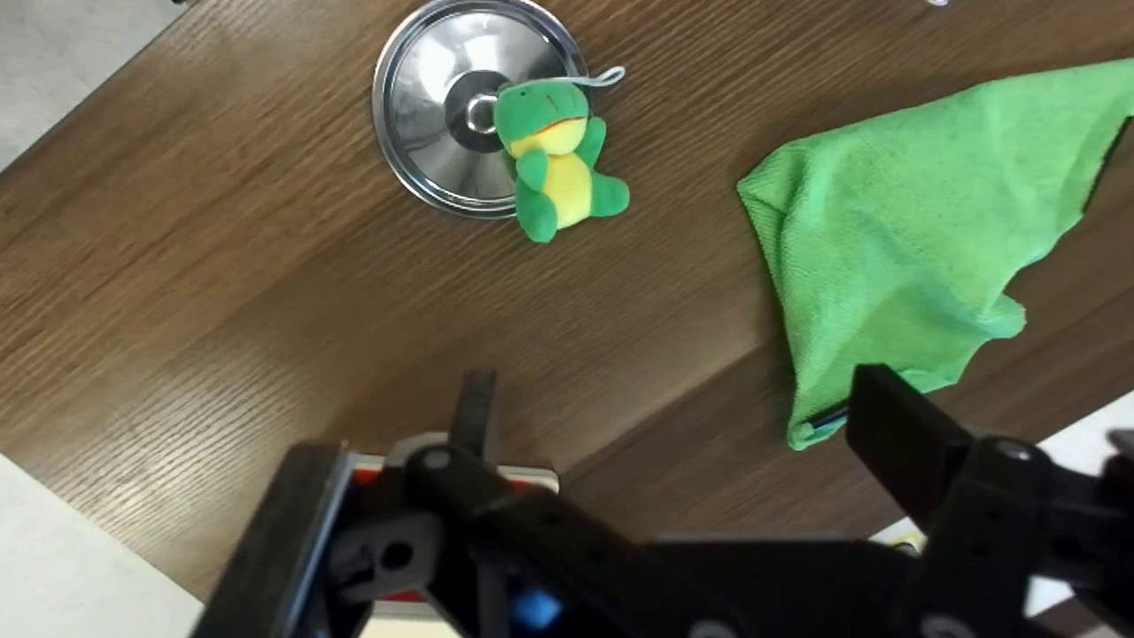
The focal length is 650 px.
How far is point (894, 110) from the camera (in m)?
0.297
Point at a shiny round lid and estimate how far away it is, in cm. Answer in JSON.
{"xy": [470, 45], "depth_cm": 27.1}
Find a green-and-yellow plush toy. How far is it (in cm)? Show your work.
Location: (549, 131)
Edge pixels: (556, 78), (578, 220)
Size in pixels = √((578 - 556)² + (220 - 78)²) = 144 px
Physical size ≈ 5.8 cm
Depth = focal length × physical size / size in pixels = 650 × 5.8 / 144 = 26.2 cm
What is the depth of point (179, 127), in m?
0.276
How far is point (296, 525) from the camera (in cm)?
9.0
